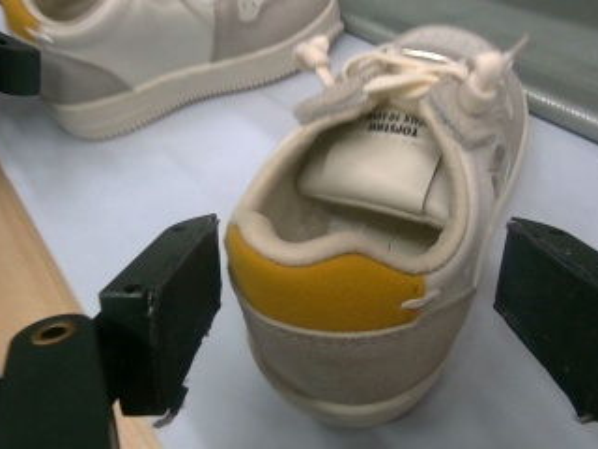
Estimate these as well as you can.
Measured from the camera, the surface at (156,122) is 21.9 cm away.
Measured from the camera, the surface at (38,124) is 23.5 cm away.
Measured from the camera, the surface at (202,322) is 8.5 cm away.
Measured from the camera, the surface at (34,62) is 16.9 cm away.
